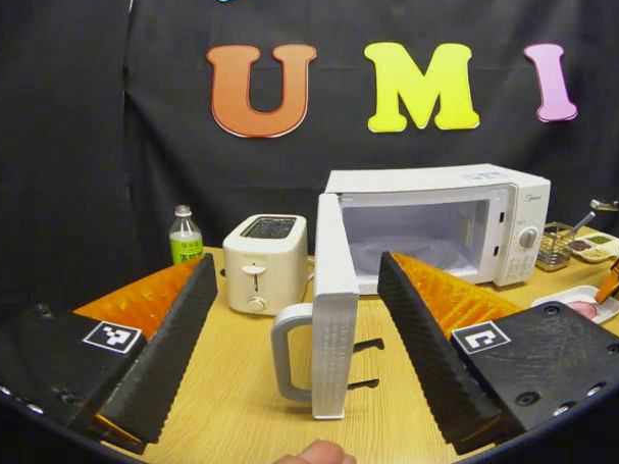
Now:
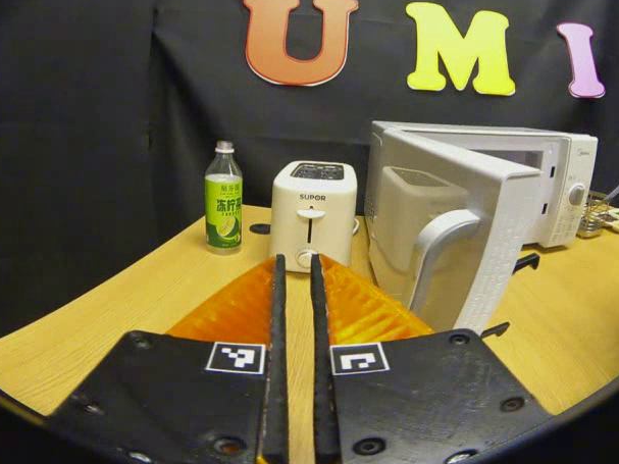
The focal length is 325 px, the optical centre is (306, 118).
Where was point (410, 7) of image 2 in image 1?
[368, 49]
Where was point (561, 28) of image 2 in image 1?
[529, 50]
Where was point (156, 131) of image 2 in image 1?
[137, 182]
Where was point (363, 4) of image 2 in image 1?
[321, 52]
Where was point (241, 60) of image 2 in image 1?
[208, 115]
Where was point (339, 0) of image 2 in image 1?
[297, 50]
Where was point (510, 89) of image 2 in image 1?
[474, 122]
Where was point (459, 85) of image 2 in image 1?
[420, 123]
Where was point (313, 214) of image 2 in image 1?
[255, 270]
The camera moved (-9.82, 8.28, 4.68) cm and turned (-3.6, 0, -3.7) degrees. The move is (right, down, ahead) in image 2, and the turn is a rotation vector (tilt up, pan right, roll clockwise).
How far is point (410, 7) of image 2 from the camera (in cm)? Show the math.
Match in image 1: (368, 49)
Lens distortion: too large to triangulate
Depth by eye ≈ 83.4 cm
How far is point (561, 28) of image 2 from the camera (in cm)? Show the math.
Match in image 1: (529, 50)
Lens distortion: too large to triangulate
Depth by eye ≈ 77.8 cm
